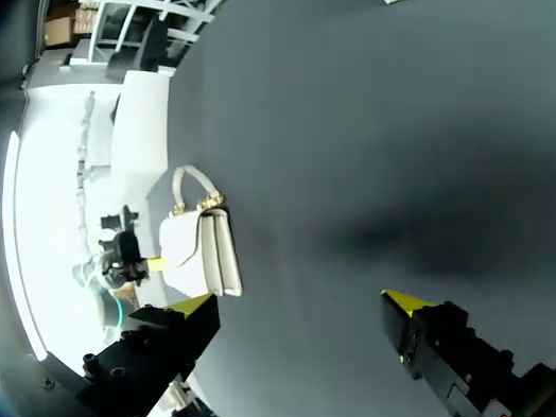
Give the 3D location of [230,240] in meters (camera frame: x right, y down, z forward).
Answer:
(-0.067, 0.045, 0.313)

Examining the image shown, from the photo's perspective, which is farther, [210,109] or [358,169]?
[210,109]

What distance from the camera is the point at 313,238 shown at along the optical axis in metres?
0.214

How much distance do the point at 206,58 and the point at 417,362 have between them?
525mm

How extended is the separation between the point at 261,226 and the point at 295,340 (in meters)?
0.148

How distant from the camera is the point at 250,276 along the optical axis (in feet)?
0.964

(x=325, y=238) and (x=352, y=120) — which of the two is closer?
(x=352, y=120)

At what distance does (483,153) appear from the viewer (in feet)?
0.332

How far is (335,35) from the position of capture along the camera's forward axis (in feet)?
0.569

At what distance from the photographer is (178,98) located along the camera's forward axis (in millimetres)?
473

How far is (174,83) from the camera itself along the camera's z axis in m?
0.508

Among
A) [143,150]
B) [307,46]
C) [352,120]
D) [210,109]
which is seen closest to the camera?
[352,120]

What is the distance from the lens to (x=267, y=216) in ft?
0.850

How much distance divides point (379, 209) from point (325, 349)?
0.166 m

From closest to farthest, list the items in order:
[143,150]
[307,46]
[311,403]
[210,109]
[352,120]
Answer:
[352,120] < [307,46] < [311,403] < [210,109] < [143,150]

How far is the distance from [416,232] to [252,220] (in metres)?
0.193

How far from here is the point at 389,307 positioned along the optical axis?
3.56 inches

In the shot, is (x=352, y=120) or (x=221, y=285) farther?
(x=221, y=285)

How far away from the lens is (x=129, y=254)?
42.5 cm

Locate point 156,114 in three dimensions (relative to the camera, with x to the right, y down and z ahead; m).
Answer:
(-0.335, -0.254, 0.508)

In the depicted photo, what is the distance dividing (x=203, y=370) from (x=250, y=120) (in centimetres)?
73.8

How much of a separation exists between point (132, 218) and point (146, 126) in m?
1.451

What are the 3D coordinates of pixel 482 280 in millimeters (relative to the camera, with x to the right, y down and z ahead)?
(144, 52, 104)
